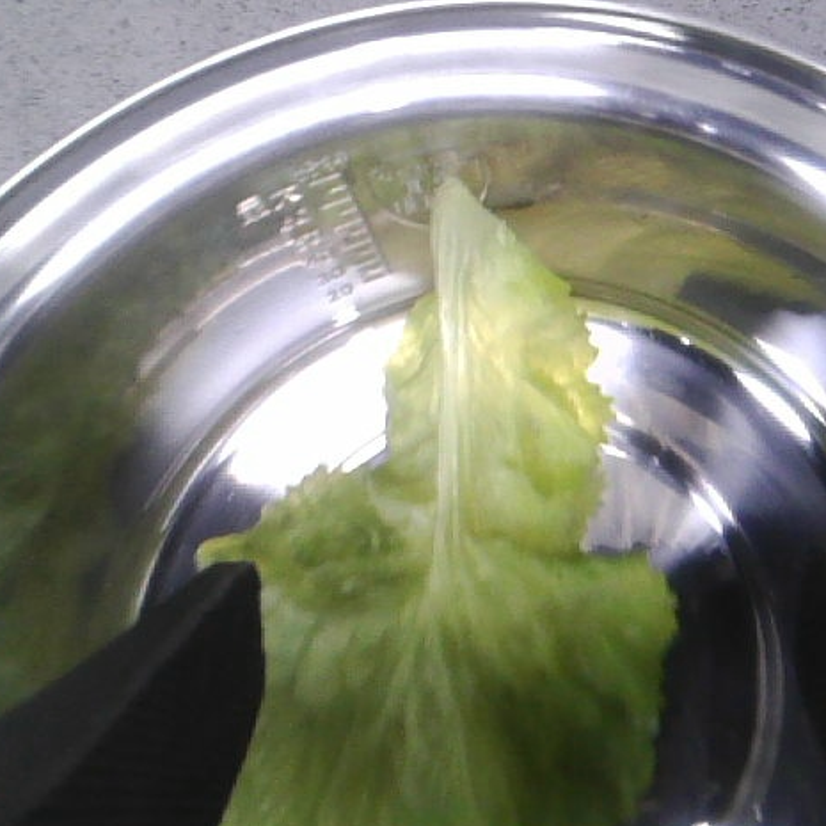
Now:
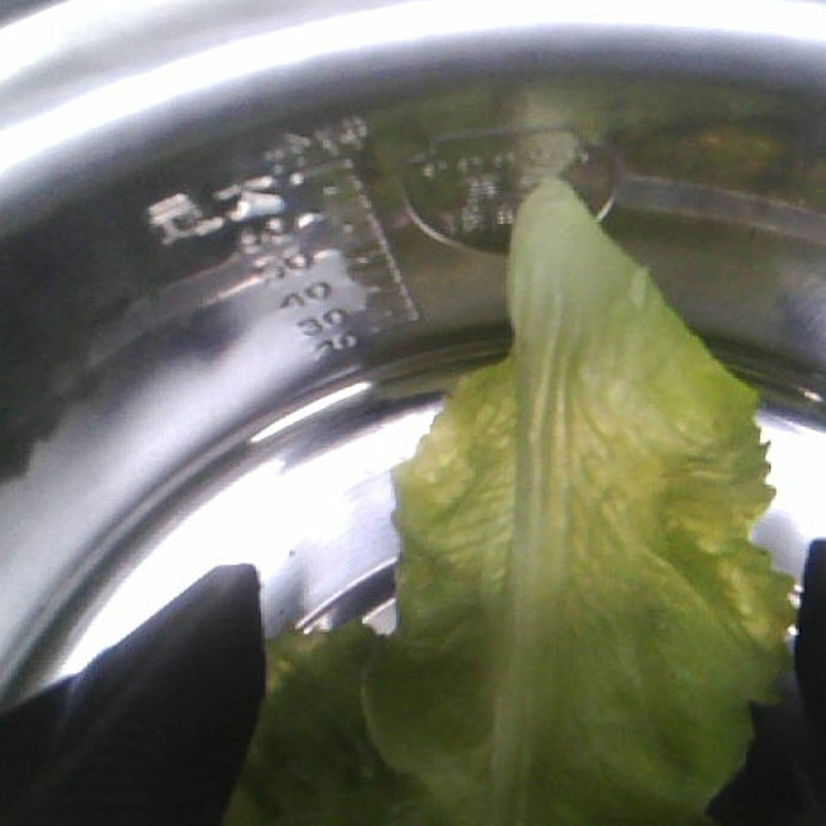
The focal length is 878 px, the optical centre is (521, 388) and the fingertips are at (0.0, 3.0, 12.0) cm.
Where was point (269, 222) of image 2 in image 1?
[298, 210]
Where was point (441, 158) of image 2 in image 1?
[387, 170]
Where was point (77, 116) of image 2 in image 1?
[198, 162]
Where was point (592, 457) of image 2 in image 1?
[481, 326]
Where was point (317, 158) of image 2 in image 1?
[322, 173]
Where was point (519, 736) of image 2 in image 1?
[450, 483]
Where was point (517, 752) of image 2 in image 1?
[450, 492]
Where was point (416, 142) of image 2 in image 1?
[374, 162]
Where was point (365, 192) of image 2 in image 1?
[348, 191]
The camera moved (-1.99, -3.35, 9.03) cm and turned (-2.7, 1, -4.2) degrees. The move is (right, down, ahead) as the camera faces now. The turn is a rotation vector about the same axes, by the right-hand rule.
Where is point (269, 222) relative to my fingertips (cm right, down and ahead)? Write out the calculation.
Match in image 1: (298, 210)
Lens distortion: small
Without the rotation = (298, 210) rotated by (2.7, -1, 4.2) degrees = (294, 149)
Parallax in y = 149 - 222 = -73 px
Pixels from centre = 149 - 388 = -239 px
Depth = (focal length · move down - pixels from centre · move ahead) / parallax = (878 · (-3.35) - (-239) · 9.03) / (-73) = (-2941.3 - (-2158.17)) / (-73) = -783.13 / (-73) = 10.7 cm
Right of the camera = (x - centre x) · depth / focal length = (269 - 521) · 10.7 / 878 = -3.1 cm
Down from the camera = (y - centre y) · depth / focal length = (222 - 388) · 10.7 / 878 = -2.0 cm
Offset = (right, down, depth) - fingertips = (-3.1, -2.0, 10.7) - (0.0, 3.0, 12.0) = (-3.1, -5.0, -1.3) cm
Between the fingers? no
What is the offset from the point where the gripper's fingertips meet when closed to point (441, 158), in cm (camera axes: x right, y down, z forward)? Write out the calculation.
Match in image 1: (387, 170)
Lens distortion: small
Without the rotation = (387, 170) rotated by (2.7, -1, 4.2) degrees = (388, 115)
Parallax in x = 388 - 441 = -53 px
Pixels from centre = 388 - 521 = -133 px
Depth = (focal length · move right - pixels from centre · move ahead) / parallax = (878 · (-1.99) - (-133) · 9.03) / (-53) = (-1747.22 - (-1200.99)) / (-53) = -546.23 / (-53) = 10.3 cm
Right of the camera = (x - centre x) · depth / focal length = (441 - 521) · 10.3 / 878 = -0.9 cm
Down from the camera = (y - centre y) · depth / focal length = (158 - 388) · 10.3 / 878 = -2.7 cm
Offset = (right, down, depth) - fingertips = (-0.9, -2.7, 10.3) - (0.0, 3.0, 12.0) = (-0.9, -5.7, -1.7) cm
Between the fingers? no
